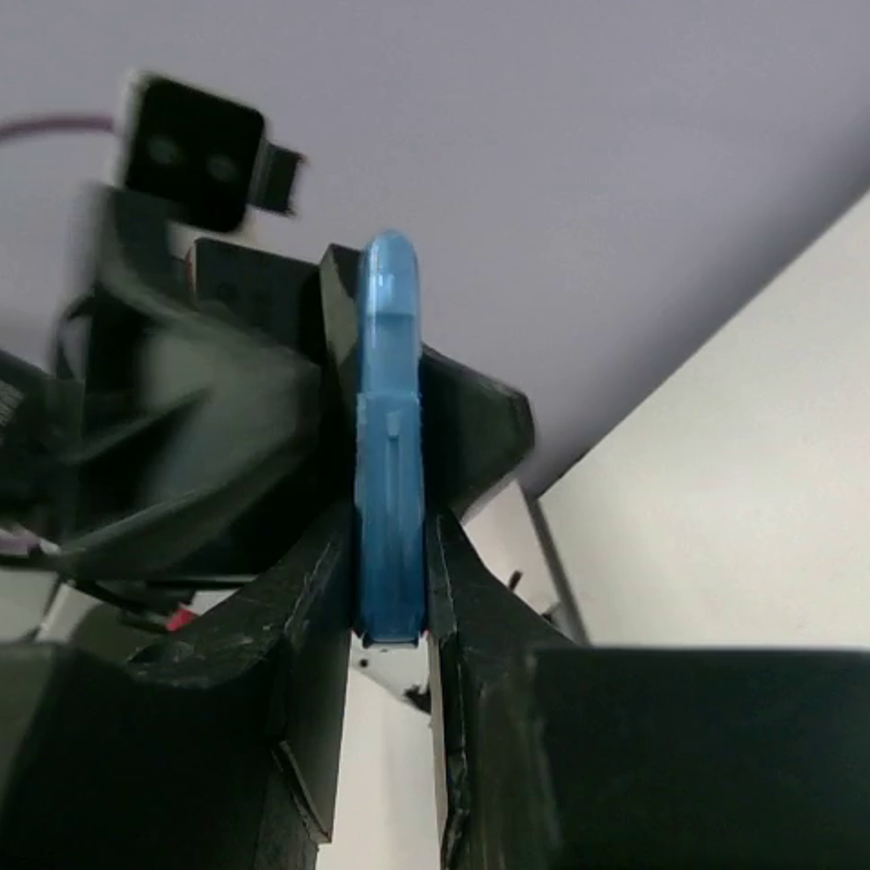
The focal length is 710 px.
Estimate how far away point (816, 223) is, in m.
0.706
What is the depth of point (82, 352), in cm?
17.1
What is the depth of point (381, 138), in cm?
62.4
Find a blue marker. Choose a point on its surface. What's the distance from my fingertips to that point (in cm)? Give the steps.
Where the fingertips would meet: at (391, 521), depth ~ 14.9 cm
Blue marker: at (390, 463), depth ~ 13.0 cm
Forward = object depth - fingertip depth = 13.0 - 14.9 = -1.9 cm
Right of the fingertips ~ 0.0 cm
Down from the fingertips ~ -1.3 cm
Distance = sqrt(forward**2 + right**2 + down**2) = sqrt((-1.9)**2 + 0.0**2 + (-1.3)**2) = 2.3 cm
